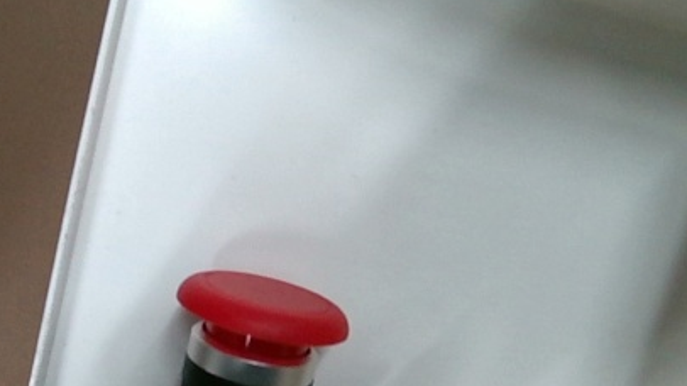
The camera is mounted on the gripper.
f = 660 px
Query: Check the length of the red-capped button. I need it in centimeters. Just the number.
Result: 3.7
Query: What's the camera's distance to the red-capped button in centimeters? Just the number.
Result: 13.7
